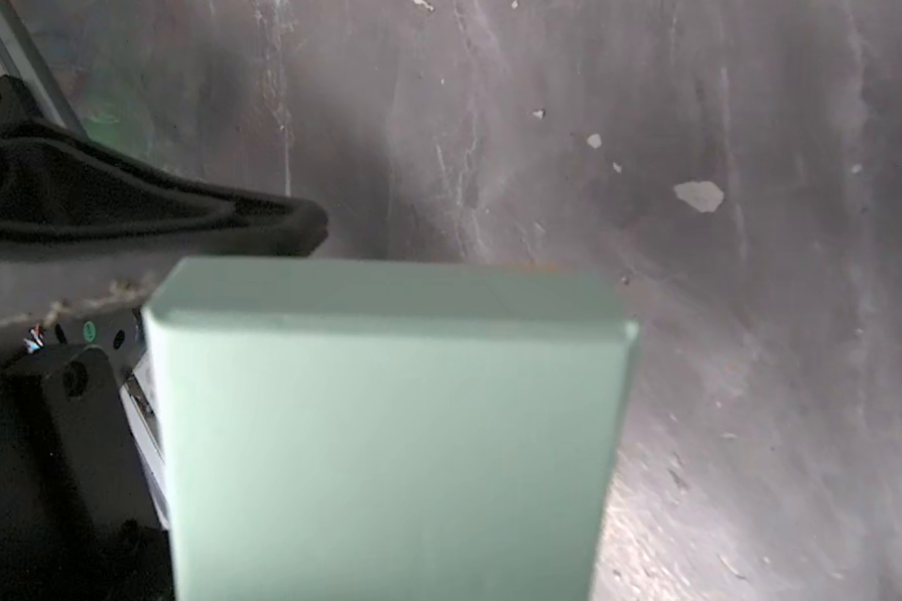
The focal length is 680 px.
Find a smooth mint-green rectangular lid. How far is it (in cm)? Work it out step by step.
Location: (387, 456)
Opposite edges: (172, 548), (592, 576)
Size in pixels = √((592 − 172)² + (576 − 548)²) = 421 px
True size ≈ 5.2 cm
Distance = focal length × true size ÷ size in pixels = 680 × 5.2 ÷ 421 = 8.4 cm
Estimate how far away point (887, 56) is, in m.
0.177
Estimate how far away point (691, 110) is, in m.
0.205
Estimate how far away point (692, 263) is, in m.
0.204
